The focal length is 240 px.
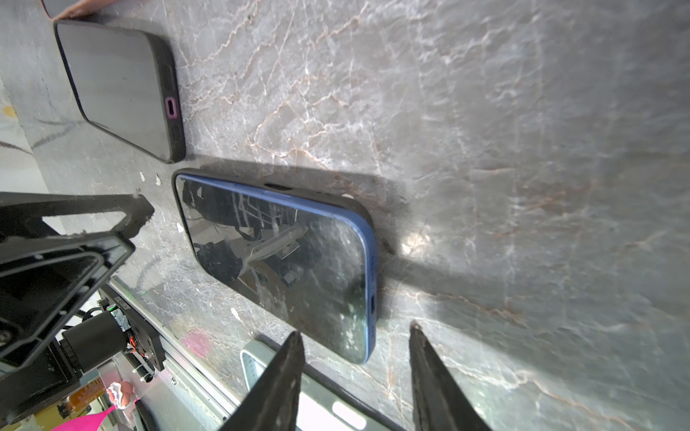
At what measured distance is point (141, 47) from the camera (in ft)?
0.468

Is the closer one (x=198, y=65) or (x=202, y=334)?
(x=198, y=65)

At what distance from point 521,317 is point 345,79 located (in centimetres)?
10.5

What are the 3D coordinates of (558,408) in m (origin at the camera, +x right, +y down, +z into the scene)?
(0.074, 0.069, 0.089)

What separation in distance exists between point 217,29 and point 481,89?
5.01 inches

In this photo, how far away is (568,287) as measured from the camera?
77mm

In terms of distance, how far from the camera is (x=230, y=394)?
0.262m

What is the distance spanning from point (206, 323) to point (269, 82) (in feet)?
0.769

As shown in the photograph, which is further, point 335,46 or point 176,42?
point 176,42

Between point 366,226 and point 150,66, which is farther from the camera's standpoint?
point 150,66

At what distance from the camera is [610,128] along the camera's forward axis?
2.46 inches

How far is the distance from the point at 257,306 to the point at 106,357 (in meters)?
0.359

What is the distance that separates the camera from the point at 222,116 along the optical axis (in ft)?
0.456

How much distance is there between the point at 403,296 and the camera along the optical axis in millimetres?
110

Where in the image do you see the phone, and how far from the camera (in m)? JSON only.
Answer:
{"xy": [284, 261], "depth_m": 0.121}

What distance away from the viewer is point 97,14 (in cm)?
17.7

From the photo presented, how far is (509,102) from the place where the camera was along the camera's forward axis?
0.071 meters

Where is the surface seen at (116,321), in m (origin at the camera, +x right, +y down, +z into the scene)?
(-0.359, 0.162, 0.368)
